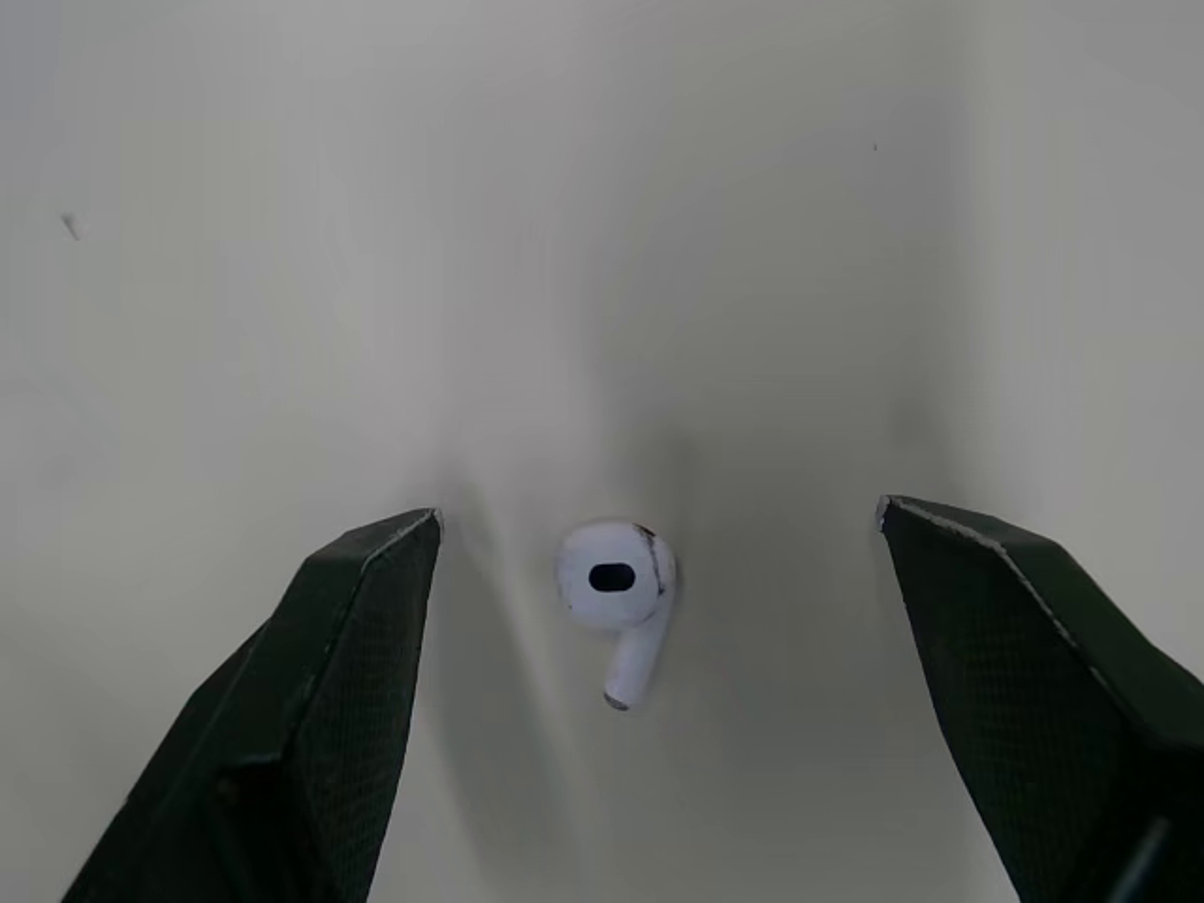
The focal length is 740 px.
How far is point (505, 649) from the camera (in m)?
0.109
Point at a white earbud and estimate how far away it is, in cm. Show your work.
Location: (616, 569)
Edges: (588, 625), (674, 587)
Span in the image = sqrt((674 - 588)^2 + (625 - 587)^2) = 94 px
Actual span: about 1.3 cm
Distance from the camera = focal length * actual span / span in the image = 740 * 1.3 / 94 = 10.2 cm
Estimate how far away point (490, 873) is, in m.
0.119
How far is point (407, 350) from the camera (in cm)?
9.8
